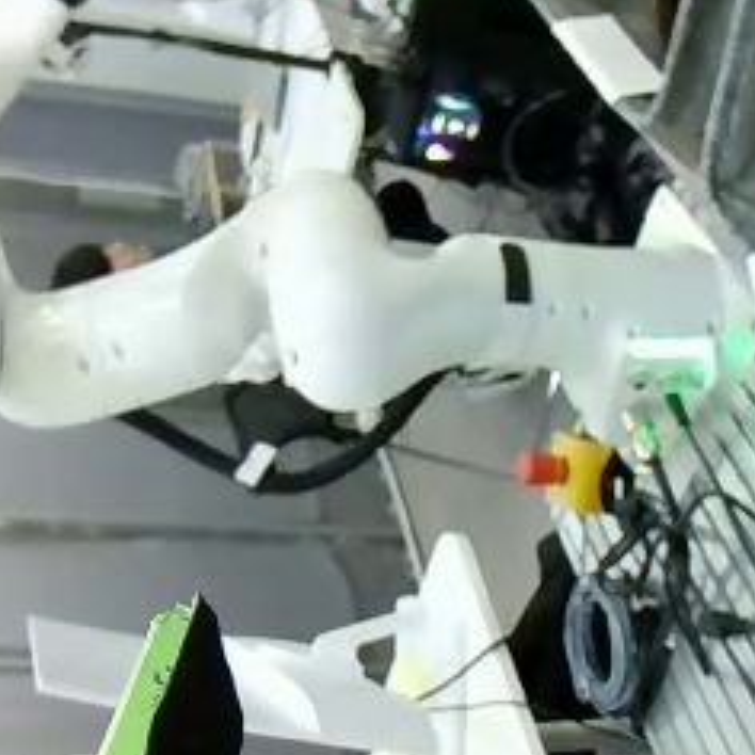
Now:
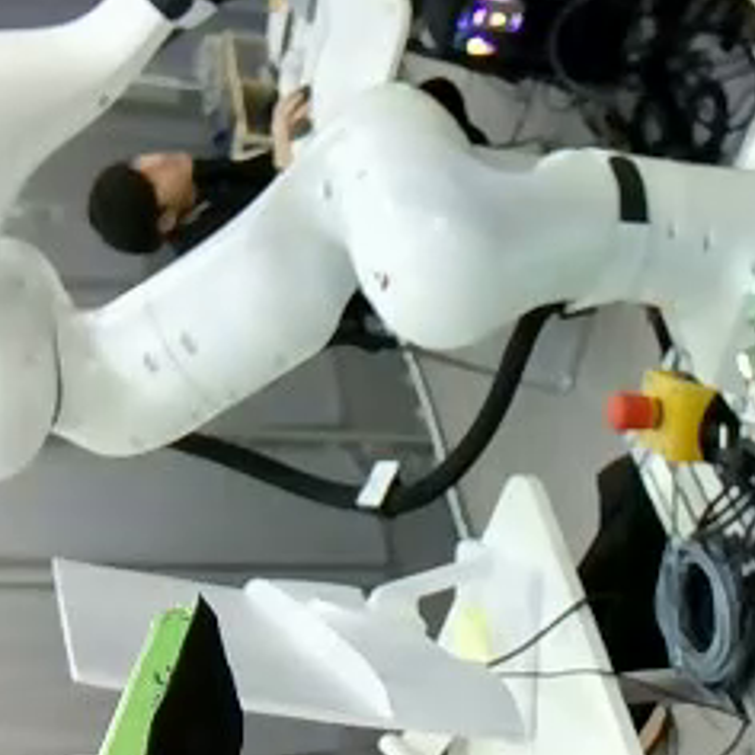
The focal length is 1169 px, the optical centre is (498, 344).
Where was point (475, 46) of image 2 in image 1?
[434, 152]
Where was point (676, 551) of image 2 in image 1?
[582, 593]
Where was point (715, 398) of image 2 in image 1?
[612, 454]
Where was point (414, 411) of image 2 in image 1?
[385, 508]
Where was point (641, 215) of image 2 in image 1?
[526, 292]
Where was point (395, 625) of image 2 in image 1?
[333, 666]
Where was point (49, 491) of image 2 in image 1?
[32, 580]
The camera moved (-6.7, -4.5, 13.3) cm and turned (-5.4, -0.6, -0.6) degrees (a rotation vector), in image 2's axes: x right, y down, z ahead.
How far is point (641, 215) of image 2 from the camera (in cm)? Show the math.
In image 1: (526, 292)
Lens distortion: small
With the camera's turn undone = (526, 292) rotated by (5.4, 0.6, 0.6) degrees = (540, 181)
Shift in x = 540 − 641 = -101 px
Pixels from centre = 540 − 498 = 42 px
Depth = (focal length × move right − pixels from centre × move ahead) ÷ shift = (1169 × (-6.7) − 42 × 13.3) ÷ (-101) = (-7832.3 − 558.6) ÷ (-101) = -8390.9 ÷ (-101) = 83.1 cm
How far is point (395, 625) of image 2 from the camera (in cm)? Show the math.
In image 1: (333, 666)
Lens distortion: too large to triangulate
Depth ≈ 111.0 cm
